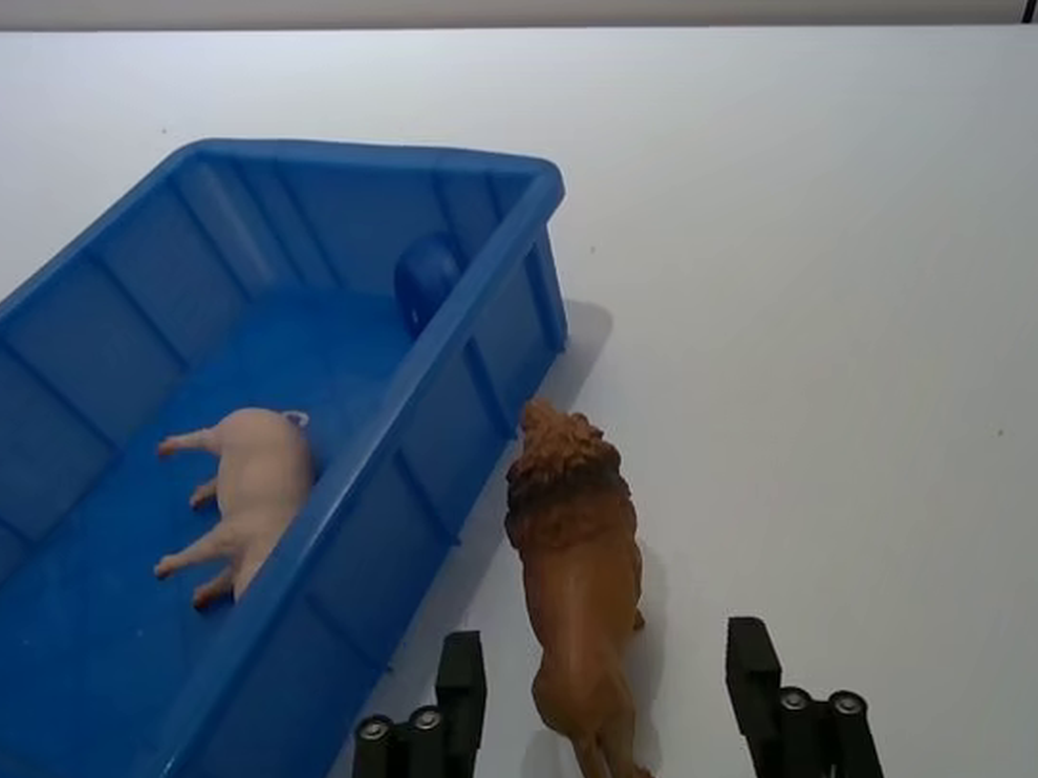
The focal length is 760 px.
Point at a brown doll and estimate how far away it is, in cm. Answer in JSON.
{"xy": [582, 576], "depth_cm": 17.9}
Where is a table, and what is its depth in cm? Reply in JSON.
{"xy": [893, 287], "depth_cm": 29.9}
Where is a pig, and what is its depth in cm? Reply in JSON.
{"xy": [245, 494], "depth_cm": 24.3}
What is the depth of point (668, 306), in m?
0.314
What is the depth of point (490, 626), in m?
0.236
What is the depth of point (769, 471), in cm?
25.7
